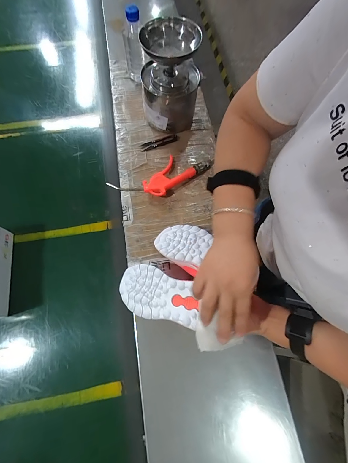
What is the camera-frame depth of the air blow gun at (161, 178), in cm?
53.9
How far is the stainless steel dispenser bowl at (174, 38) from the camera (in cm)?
45.7
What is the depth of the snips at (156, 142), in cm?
58.7
